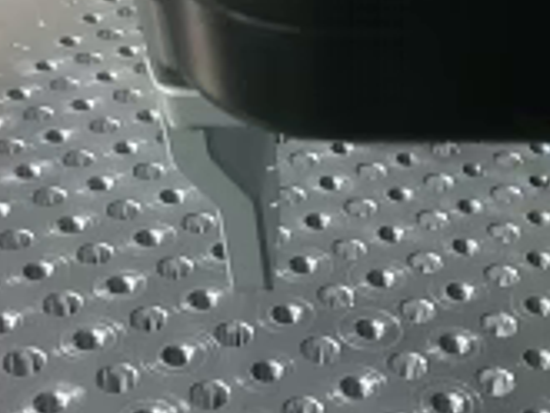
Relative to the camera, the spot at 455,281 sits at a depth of 10 inches.
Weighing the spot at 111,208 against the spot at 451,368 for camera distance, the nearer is the spot at 451,368.
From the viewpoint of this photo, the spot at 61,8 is 15 inches away.
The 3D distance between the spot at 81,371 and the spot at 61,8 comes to 7 inches.
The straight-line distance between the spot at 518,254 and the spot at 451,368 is 2 inches.
